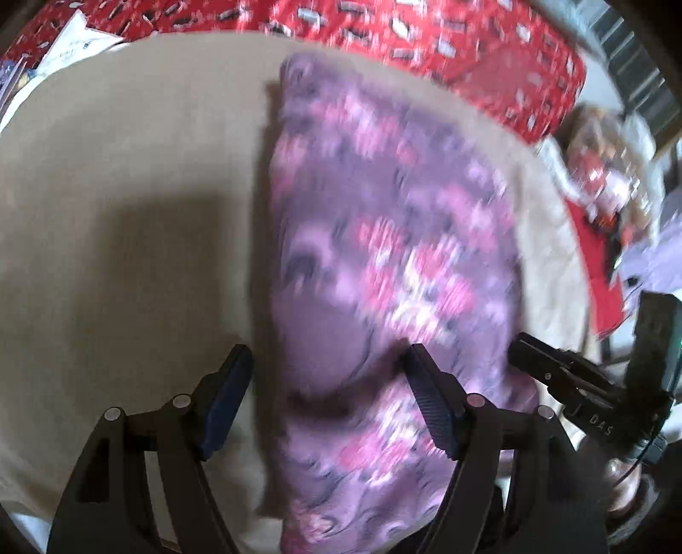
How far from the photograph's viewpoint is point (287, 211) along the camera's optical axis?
0.113m

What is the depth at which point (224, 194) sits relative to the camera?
145 millimetres

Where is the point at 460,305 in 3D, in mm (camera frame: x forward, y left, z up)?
(132, -73, -15)

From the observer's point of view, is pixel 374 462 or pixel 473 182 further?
pixel 473 182

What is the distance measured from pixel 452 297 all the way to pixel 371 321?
0.056 meters

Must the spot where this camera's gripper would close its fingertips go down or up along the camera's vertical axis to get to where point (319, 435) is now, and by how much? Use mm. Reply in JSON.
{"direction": "down", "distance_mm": 25}

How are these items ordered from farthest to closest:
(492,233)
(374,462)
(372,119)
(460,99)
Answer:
(460,99), (492,233), (372,119), (374,462)

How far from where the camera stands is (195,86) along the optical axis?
16.0 centimetres

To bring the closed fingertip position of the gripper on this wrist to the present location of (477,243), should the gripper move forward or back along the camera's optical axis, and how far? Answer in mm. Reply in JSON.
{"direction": "forward", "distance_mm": 25}

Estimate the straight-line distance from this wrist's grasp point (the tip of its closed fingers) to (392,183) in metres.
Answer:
0.095

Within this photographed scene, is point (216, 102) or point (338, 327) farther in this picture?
point (216, 102)

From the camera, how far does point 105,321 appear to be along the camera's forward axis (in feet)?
0.336

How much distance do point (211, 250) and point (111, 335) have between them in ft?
0.248

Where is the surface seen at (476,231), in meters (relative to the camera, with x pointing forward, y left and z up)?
(0.161, -0.104, 0.033)

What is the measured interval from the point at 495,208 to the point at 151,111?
302 mm

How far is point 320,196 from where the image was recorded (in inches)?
4.40

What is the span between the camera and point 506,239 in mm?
186

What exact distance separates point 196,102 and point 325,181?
0.491 feet

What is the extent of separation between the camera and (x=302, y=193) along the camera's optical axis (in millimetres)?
113

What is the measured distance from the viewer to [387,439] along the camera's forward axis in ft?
0.312

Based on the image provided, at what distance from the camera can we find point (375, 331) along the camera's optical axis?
105 millimetres

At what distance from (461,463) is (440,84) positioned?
0.539 metres

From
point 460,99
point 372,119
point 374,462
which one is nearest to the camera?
point 374,462

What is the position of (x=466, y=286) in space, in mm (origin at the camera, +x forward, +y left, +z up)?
(137, -80, -5)

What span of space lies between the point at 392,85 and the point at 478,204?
0.202m

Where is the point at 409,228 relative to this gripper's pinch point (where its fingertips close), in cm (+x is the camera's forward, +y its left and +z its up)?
(0.2, -4.3, 6.1)

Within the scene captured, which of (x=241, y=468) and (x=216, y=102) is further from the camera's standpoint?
(x=216, y=102)
